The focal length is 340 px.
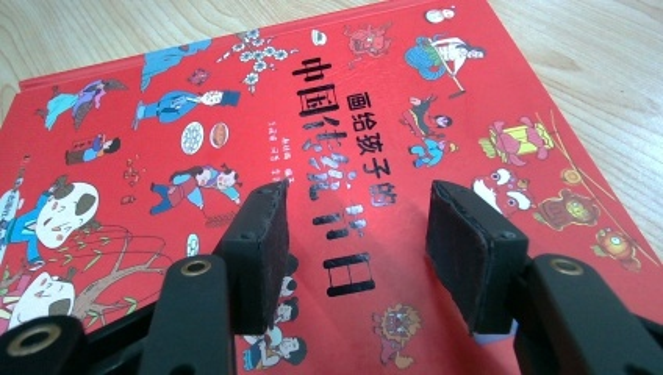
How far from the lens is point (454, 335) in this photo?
9.6cm

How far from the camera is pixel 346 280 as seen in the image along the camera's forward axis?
4.24 inches

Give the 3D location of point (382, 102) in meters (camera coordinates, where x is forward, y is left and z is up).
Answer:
(0.141, -0.021, 0.035)

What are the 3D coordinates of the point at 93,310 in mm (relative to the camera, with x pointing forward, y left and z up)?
(114, 80, -42)

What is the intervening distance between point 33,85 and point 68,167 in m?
0.071

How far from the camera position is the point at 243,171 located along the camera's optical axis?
133 mm

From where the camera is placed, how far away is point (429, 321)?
0.099 m

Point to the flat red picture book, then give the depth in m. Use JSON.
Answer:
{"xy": [329, 117], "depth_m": 0.141}

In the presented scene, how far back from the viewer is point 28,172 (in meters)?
0.148

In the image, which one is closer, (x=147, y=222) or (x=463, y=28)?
(x=147, y=222)

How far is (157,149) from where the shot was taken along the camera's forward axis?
145 millimetres

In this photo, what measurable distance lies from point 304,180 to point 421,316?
2.42 inches

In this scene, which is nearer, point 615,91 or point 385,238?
point 385,238

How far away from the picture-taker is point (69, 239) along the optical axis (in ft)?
0.422

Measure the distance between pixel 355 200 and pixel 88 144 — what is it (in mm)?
124

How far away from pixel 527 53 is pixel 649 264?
10.5cm

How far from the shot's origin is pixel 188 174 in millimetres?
136
